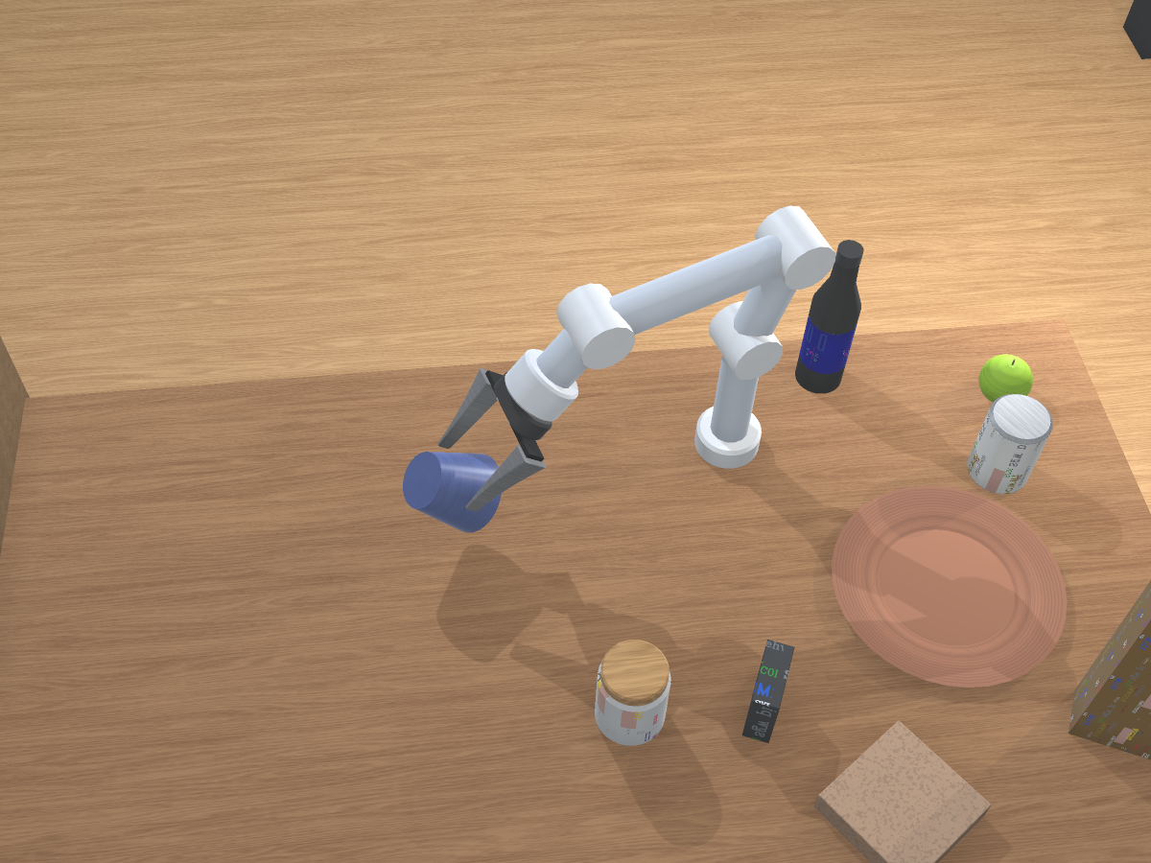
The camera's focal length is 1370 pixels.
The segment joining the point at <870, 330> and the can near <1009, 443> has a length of 115 cm.
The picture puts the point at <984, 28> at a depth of 331 cm.
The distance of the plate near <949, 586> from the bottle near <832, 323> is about 34 cm.
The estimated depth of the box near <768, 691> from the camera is 140 cm.
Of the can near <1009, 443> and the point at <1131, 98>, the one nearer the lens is the can near <1009, 443>.
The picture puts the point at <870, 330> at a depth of 271 cm.
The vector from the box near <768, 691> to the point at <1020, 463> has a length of 45 cm.
